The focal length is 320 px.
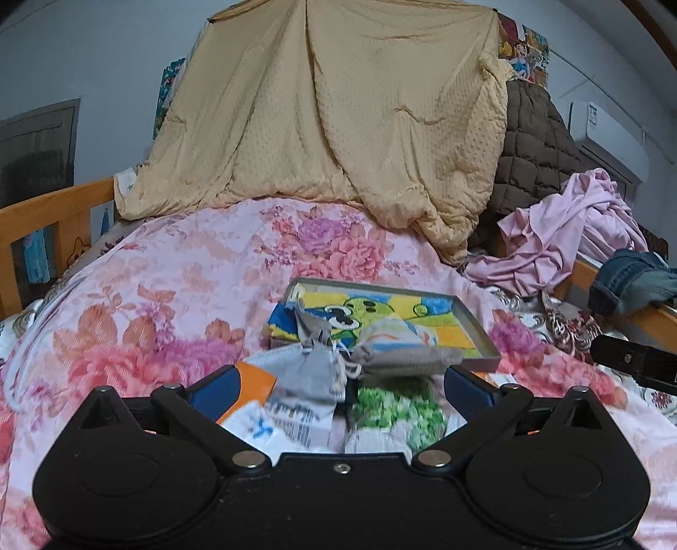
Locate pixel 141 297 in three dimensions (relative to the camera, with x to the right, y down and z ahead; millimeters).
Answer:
(-269, 7, 362)

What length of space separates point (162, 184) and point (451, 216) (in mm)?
836

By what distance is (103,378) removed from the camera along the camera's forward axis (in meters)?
0.240

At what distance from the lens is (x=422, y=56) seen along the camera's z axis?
0.995 m

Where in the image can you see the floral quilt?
(169, 296)

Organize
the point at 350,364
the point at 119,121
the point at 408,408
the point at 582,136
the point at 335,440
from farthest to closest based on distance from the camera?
the point at 582,136 → the point at 119,121 → the point at 350,364 → the point at 408,408 → the point at 335,440

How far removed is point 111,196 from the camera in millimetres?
595

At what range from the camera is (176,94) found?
0.903 meters

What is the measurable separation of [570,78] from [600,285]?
1655 millimetres

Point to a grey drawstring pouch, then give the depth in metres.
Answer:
(313, 375), 0.333 metres

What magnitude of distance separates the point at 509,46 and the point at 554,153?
788 mm

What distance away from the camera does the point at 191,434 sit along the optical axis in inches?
2.62

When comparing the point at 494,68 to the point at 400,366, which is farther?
the point at 494,68

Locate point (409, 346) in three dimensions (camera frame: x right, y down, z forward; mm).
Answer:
(92, 74, 425)

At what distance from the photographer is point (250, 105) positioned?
90.1cm

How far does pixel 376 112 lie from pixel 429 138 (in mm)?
213

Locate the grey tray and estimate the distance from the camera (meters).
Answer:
[474,326], 0.565 meters

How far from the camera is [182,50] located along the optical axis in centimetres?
93.0

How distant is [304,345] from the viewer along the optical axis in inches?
15.43

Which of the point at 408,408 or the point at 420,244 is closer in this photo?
the point at 408,408
